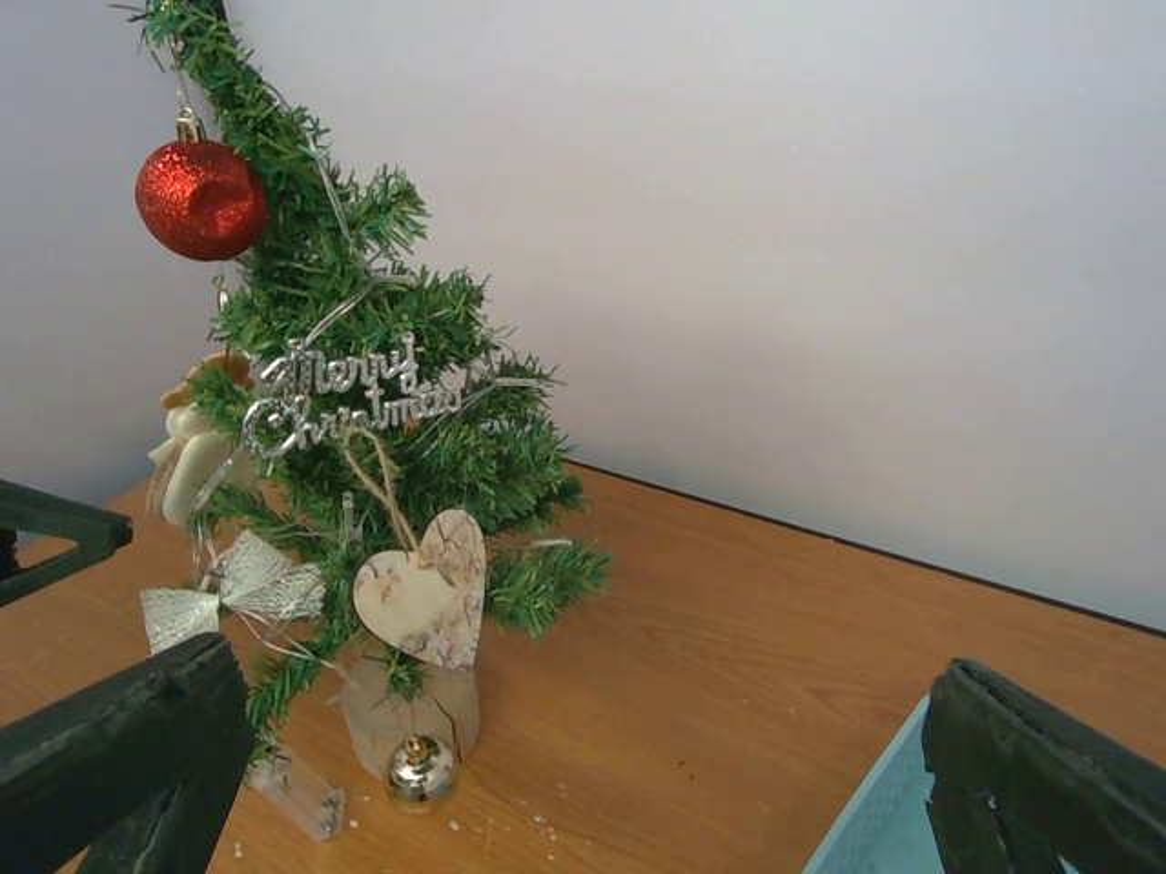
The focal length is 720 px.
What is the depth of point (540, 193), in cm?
72.0
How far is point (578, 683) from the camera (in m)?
0.571
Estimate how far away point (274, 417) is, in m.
0.321
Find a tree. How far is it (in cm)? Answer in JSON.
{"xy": [492, 459], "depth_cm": 36.5}
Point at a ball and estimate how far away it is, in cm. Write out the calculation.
Position in the image: (201, 199)
Endpoints: (201, 141), (201, 261)
Span in the image = 261 - 141 = 120 px
Physical span ≈ 4.8 cm
Distance from the camera = focal length × physical span / span in the image = 720 × 4.8 / 120 = 28.8 cm
